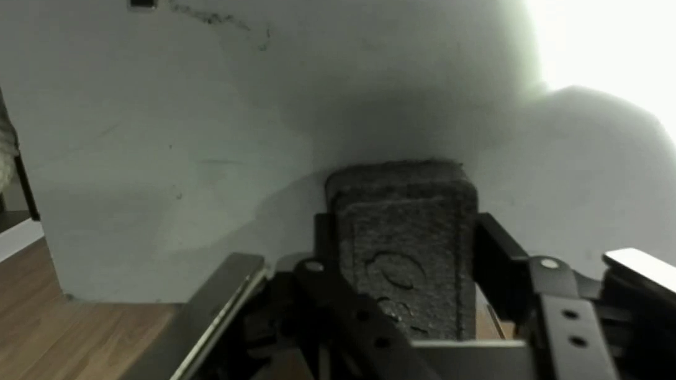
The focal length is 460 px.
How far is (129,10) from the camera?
175mm

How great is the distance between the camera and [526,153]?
0.18 metres

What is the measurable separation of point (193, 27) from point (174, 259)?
0.10 m

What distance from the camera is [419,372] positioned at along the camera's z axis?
7.7 cm

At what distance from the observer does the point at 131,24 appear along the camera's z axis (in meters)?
0.18

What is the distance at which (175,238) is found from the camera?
20.6 centimetres

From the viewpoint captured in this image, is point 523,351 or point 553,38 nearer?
point 523,351

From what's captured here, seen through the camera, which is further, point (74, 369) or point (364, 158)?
point (74, 369)

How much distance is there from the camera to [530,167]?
181 millimetres

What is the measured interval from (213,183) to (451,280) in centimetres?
10.6

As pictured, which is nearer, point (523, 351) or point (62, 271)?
point (523, 351)

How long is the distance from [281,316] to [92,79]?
13.6cm

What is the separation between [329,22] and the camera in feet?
0.56

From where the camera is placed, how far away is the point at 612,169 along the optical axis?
0.586 feet

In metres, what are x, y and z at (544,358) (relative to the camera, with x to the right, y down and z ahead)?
(0.039, 0.032, 0.088)

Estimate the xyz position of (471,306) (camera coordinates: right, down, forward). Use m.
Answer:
(0.046, 0.040, 0.157)

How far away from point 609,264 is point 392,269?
0.06 m

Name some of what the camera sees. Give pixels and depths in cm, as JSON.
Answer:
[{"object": "dark grey eraser", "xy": [408, 245], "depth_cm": 15.3}]
